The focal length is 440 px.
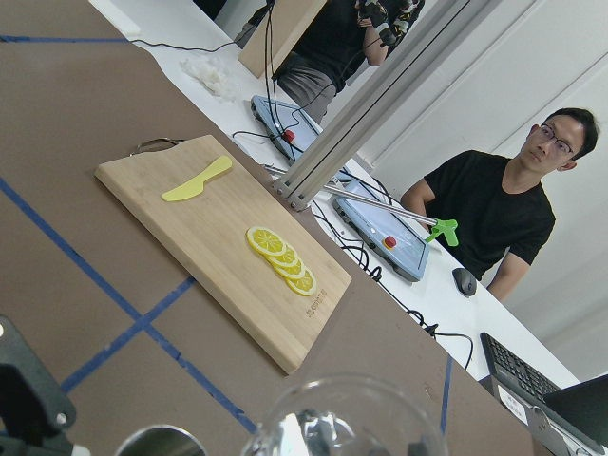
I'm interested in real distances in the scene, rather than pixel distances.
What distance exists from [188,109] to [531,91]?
2106 mm

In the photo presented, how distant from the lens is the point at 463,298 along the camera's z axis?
1.26m

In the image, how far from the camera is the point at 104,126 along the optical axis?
58.5 cm

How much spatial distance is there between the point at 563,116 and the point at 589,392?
1061 mm

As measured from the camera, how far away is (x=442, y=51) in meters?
0.60

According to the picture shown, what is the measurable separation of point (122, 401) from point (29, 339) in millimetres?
90

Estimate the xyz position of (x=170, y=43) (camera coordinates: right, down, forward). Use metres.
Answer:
(-0.345, -0.470, 1.124)

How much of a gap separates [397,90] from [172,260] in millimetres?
391

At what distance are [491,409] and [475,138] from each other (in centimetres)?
197.2

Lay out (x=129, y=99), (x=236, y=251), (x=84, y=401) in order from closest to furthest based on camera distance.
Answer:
(x=84, y=401)
(x=236, y=251)
(x=129, y=99)

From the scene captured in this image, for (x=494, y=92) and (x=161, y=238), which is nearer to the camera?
(x=161, y=238)

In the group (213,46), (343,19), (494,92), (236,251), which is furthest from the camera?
(494,92)

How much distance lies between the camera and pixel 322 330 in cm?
60.3

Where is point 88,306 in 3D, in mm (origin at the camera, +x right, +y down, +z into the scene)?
(-200, 74, 407)

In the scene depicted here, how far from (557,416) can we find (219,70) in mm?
1223

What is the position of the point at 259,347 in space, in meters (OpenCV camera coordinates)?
(-0.052, 0.140, 0.510)

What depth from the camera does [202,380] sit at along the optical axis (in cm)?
43.3

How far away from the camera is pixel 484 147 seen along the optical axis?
2442mm

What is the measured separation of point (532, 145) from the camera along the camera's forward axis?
1.56 m

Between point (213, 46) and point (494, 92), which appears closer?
point (213, 46)

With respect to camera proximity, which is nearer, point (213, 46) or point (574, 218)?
point (213, 46)

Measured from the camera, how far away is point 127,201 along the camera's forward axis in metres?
0.51

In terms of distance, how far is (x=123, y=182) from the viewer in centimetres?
51.5
